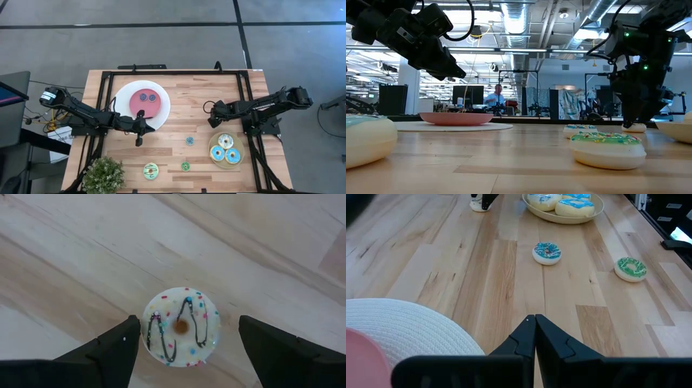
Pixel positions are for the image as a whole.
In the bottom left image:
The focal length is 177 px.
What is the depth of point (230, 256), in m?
0.120
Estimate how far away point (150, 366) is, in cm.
12.1
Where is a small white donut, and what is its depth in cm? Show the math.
Location: (181, 326)
Opposite edges: (180, 287), (180, 366)
Apparent span = 366 − 287 = 79 px
Real span ≈ 4.8 cm
Distance = focal length × real span / apparent span = 177 × 4.8 / 79 = 10.8 cm
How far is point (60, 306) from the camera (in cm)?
12.1
